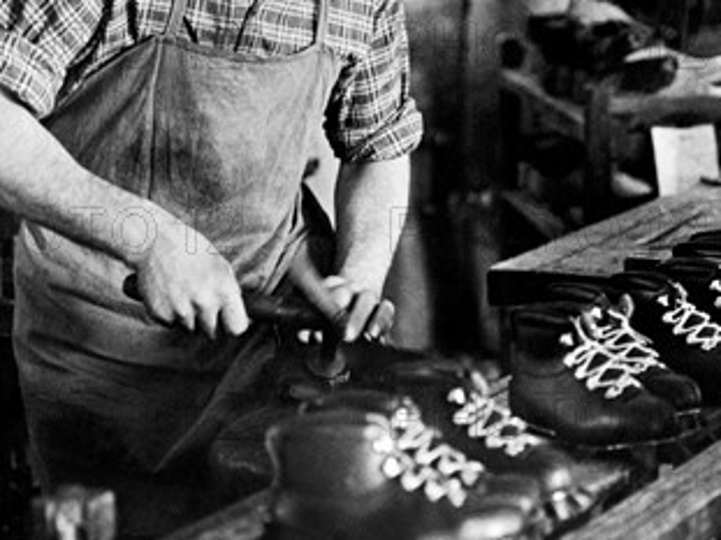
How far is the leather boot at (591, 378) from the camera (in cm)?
243.9
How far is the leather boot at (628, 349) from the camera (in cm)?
252.5
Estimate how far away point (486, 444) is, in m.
2.252
